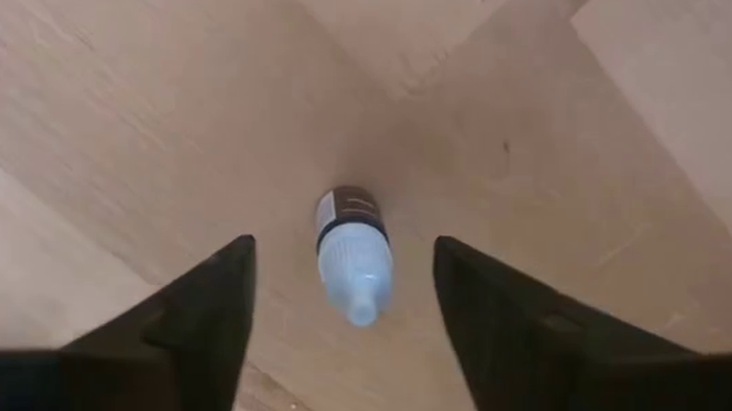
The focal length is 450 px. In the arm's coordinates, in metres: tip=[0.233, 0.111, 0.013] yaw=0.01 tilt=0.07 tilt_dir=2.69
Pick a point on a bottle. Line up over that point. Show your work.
Bottle: pixel (355, 258)
Spot straight below the gripper: (356, 258)
Offset right in the picture ~ -0.001 m
Offset up in the picture ~ 0.005 m
Picture right, in the arm's axes = (cos(yaw), sin(yaw)) = (cos(0.01), sin(0.01)) = (1.000, 0.010)
Picture up, in the arm's axes = (-sin(yaw), cos(yaw)) = (-0.010, 1.000)
Move = offset right * picture right + offset up * picture up = -0.001 * (1.000, 0.010) + 0.005 * (-0.010, 1.000) = (-0.001, 0.005) m
Target = tip + move = (0.233, 0.111) + (-0.001, 0.005) = (0.232, 0.116) m
Distance to move = sqrt((-0.001)**2 + 0.005**2) = 0.005 m
Lined up already (within 0.02 m)? 0.005 < 0.02, so yes
